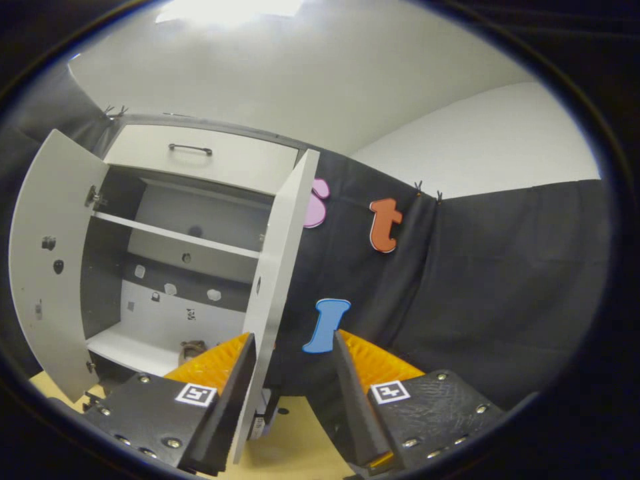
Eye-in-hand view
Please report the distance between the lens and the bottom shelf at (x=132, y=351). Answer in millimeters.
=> About 396 mm from the camera.
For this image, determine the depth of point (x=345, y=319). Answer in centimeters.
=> Depth: 81.8 cm.
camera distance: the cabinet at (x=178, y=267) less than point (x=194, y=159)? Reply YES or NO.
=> NO
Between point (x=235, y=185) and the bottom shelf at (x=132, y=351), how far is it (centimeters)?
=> Just about 67.7 cm.
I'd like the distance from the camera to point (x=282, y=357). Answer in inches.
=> Approximately 29.5 in.
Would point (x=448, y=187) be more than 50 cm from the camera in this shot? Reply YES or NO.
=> YES
